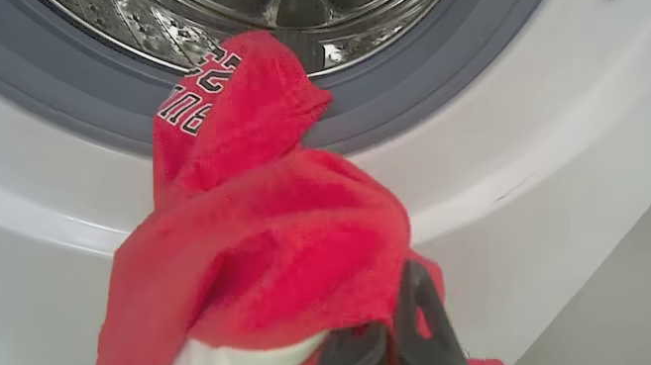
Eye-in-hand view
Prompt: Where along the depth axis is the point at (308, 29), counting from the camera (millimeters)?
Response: 652

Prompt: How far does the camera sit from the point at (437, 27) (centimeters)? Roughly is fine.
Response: 29

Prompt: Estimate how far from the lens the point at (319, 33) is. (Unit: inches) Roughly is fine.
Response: 25

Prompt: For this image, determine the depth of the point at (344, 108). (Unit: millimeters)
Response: 303

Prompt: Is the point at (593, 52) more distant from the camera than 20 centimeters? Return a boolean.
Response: True

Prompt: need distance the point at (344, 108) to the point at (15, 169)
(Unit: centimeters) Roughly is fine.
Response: 21

